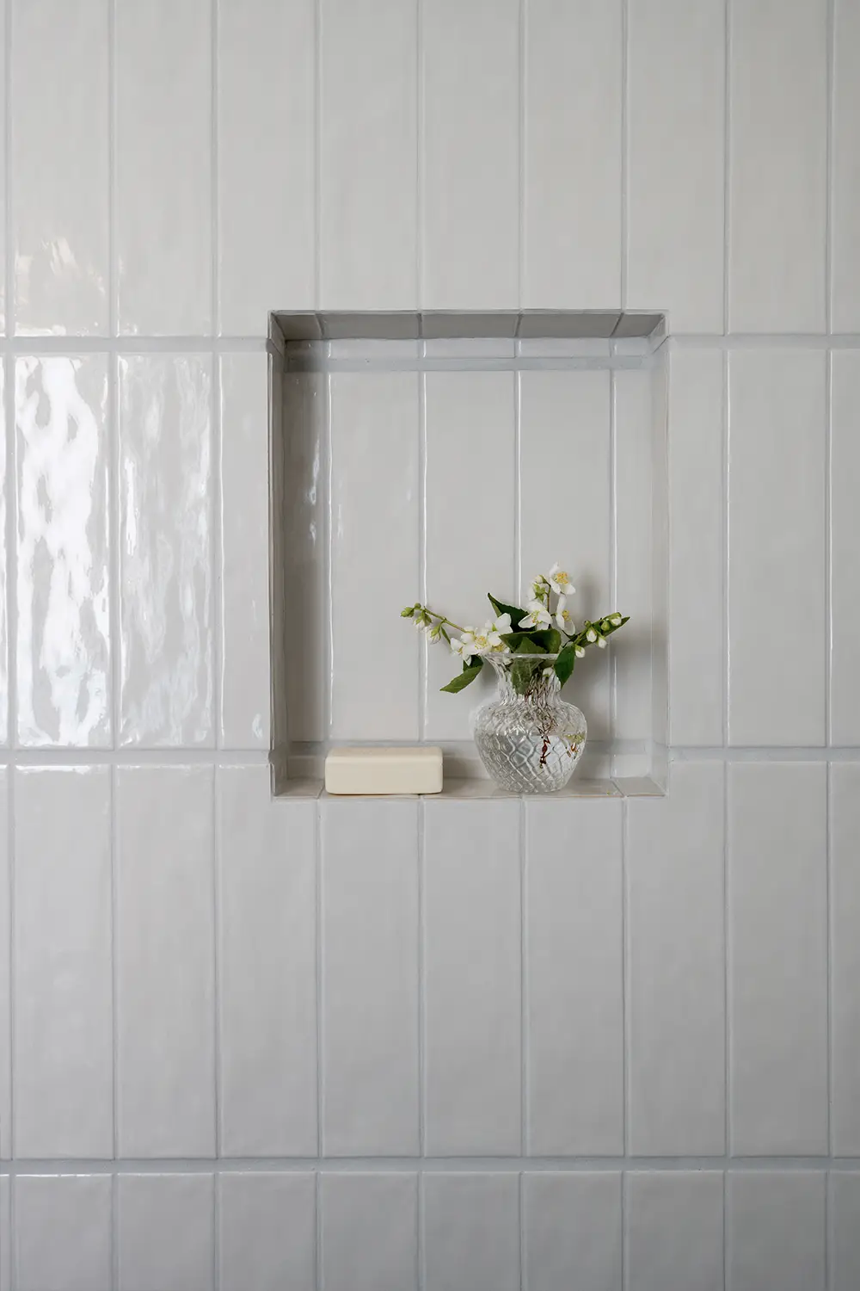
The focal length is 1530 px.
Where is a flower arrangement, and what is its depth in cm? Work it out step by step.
Location: (519, 634)
Edges: (402, 616), (628, 619)
Size in the image = sqrt((628 - 402)^2 + (619 - 616)^2) = 226 px
True size ≈ 16.7 cm
Distance = focal length * true size / size in the image = 1530 * 16.7 / 226 = 113.1 cm
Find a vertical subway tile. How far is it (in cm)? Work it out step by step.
Location: (697, 546)
Edges: (697, 353), (697, 744)
Size in the image = 744 - 353 = 391 px
True size ≈ 28.1 cm
Distance = focal length * true size / size in the image = 1530 * 28.1 / 391 = 110.0 cm
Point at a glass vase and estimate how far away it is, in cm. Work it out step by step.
Location: (529, 727)
Edges: (517, 655), (537, 793)
Size in the image = sqrt((537 - 517)^2 + (793 - 655)^2) = 139 px
True size ≈ 10.2 cm
Distance = focal length * true size / size in the image = 1530 * 10.2 / 139 = 112.3 cm
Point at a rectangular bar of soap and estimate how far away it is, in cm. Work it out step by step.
Location: (384, 771)
Edges: (325, 772), (441, 769)
Size in the image = sqrt((441 - 325)^2 + (772 - 769)^2) = 116 px
True size ≈ 8.4 cm
Distance = focal length * true size / size in the image = 1530 * 8.4 / 116 = 110.8 cm
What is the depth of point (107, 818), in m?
1.106
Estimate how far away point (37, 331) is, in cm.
109.9
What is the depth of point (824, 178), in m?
1.091
